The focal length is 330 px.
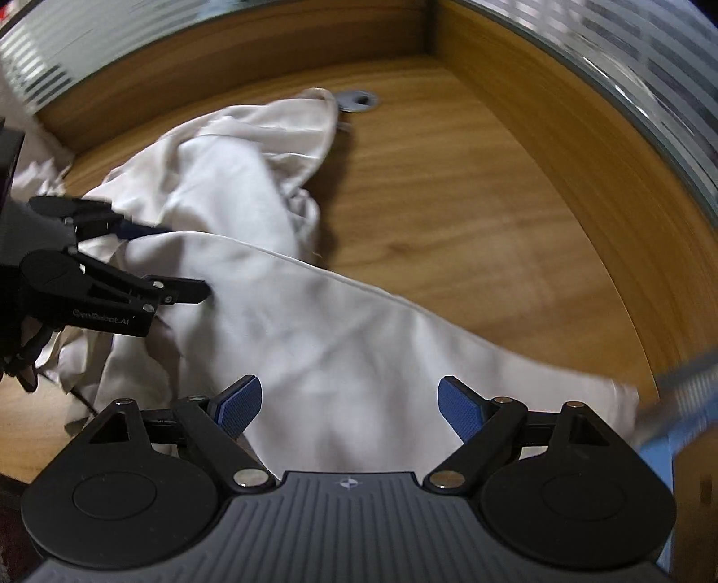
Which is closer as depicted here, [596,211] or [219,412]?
[219,412]

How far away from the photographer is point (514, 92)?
10.66 inches

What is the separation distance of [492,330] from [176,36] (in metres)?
0.541

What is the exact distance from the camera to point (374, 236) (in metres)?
0.254

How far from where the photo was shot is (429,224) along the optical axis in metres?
0.254

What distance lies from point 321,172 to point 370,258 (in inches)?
4.25

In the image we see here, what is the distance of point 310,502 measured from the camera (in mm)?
50

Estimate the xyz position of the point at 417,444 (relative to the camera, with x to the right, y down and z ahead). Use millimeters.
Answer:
(39, 83, 177)

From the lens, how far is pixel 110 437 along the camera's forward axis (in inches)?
2.60

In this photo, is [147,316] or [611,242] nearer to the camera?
[147,316]

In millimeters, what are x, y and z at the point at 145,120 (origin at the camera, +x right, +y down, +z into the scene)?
(-332, -292, 412)

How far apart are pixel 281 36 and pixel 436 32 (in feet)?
0.761

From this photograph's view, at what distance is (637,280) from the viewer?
0.187 metres

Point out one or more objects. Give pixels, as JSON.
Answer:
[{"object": "grey cable port", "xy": [359, 100]}]

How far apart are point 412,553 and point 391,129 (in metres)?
0.355

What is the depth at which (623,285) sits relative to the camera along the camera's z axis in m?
0.202

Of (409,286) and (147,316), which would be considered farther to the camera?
(409,286)

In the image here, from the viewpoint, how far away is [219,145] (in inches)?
9.93
